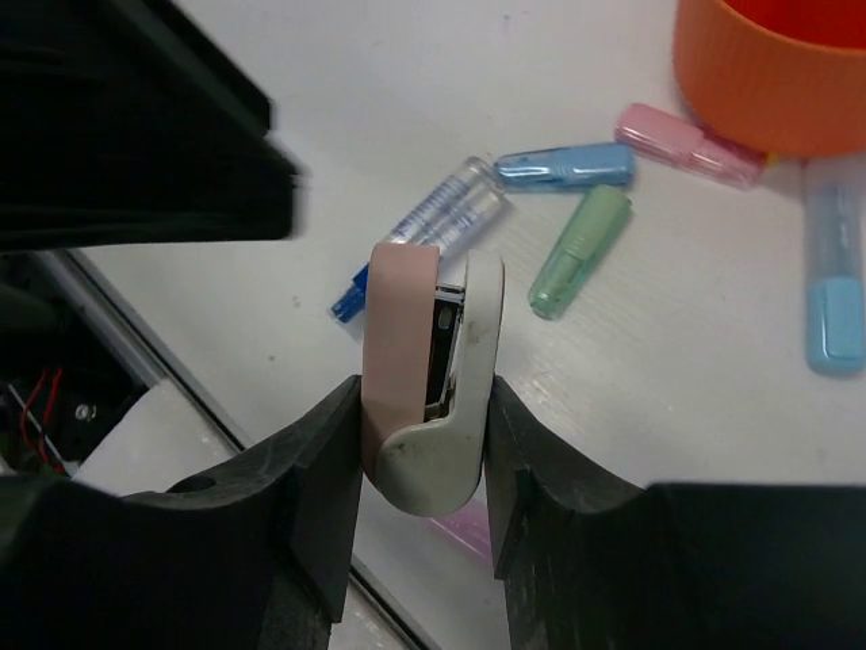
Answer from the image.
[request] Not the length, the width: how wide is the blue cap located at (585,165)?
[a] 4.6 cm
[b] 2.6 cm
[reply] [b] 2.6 cm
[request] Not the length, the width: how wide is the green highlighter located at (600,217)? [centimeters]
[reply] 2.5 cm
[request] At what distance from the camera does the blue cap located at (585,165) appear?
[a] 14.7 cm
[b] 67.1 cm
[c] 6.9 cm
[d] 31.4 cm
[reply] [d] 31.4 cm
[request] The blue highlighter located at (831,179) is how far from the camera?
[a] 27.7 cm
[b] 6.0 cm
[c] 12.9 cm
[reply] [a] 27.7 cm
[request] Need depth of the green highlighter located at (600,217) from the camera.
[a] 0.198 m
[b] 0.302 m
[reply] [b] 0.302 m
